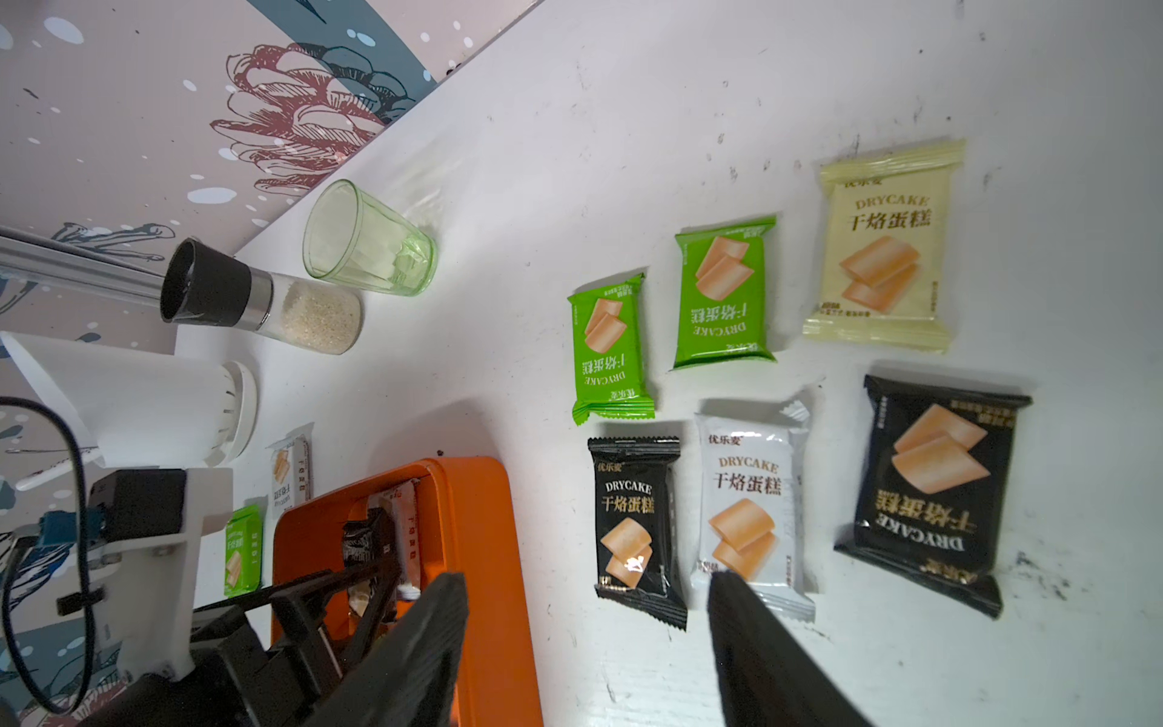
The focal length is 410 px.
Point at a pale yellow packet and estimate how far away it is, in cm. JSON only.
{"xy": [886, 192], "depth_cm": 18.8}
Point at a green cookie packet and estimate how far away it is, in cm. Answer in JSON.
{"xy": [607, 349], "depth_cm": 24.6}
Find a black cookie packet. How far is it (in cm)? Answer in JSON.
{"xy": [927, 523], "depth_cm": 16.2}
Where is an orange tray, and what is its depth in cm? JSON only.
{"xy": [462, 488], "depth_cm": 24.5}
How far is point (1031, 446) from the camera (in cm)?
16.1
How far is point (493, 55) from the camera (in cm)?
37.0
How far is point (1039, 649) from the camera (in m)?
0.152
